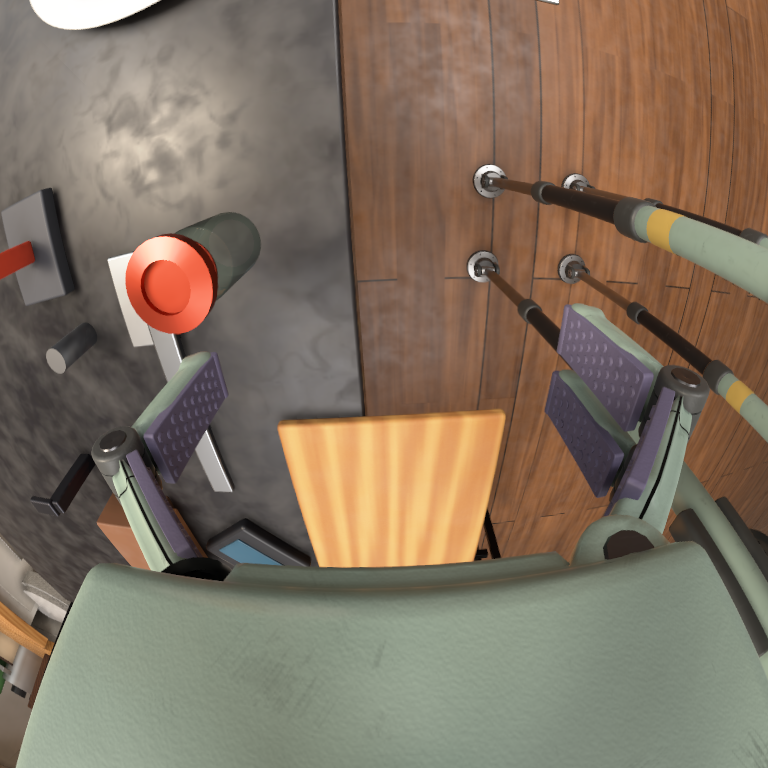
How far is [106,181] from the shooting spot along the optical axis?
0.23 m

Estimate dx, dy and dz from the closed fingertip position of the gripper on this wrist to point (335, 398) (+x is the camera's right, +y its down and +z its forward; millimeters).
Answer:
(-46, 20, 218)

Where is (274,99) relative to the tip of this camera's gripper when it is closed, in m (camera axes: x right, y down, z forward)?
(-0.079, -0.196, 0.080)

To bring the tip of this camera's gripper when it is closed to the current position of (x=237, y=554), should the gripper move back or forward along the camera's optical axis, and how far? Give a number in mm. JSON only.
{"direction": "forward", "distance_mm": 324}

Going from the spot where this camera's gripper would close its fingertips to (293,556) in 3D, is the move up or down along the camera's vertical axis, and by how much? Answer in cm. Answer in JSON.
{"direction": "down", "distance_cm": 23.7}

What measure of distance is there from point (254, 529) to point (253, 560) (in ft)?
0.21

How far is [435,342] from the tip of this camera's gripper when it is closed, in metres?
1.08

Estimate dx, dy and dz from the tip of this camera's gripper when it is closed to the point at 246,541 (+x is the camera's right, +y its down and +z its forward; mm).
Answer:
(-179, 210, 311)

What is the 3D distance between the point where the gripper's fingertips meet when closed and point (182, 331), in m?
0.13

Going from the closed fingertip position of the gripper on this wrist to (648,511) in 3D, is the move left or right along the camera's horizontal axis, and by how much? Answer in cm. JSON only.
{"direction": "right", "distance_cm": 4.1}

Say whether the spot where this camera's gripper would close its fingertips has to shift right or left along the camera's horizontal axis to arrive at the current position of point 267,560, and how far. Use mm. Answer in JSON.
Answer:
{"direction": "left", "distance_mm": 159}

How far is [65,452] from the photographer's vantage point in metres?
0.39

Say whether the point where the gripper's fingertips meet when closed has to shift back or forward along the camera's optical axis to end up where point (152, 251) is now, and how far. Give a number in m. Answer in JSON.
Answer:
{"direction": "forward", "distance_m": 0.034}

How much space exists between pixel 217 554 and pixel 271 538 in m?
0.10

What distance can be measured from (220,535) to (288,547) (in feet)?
0.31

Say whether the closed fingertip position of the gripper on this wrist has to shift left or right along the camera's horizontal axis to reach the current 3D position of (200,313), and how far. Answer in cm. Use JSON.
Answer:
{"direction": "left", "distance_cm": 10.0}

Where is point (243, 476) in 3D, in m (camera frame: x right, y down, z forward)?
(-0.159, 0.105, 0.403)

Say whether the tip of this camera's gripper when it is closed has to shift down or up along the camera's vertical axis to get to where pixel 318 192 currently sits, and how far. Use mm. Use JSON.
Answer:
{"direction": "up", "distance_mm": 133}

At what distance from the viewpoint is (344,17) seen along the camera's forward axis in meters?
0.66

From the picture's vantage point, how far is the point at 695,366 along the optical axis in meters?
0.54
